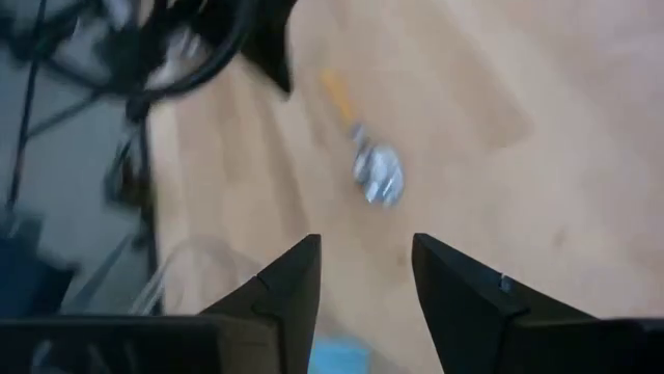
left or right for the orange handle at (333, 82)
Left
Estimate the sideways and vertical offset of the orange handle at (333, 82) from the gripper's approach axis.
Left 12 millimetres, up 35 millimetres
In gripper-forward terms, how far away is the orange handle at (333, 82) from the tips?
~327 millimetres
